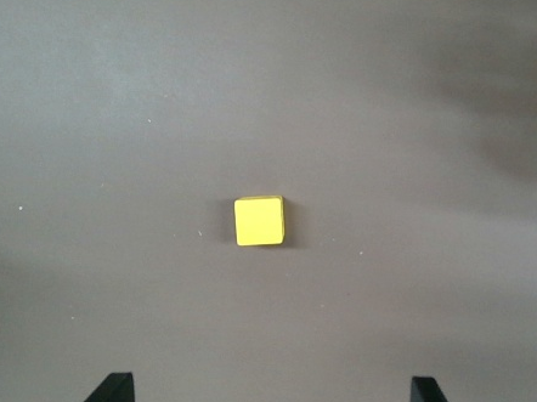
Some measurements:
<question>For my lab report, what is the width of the yellow block in inches? Roughly is fine.</question>
<answer>The width of the yellow block is 2 inches.</answer>
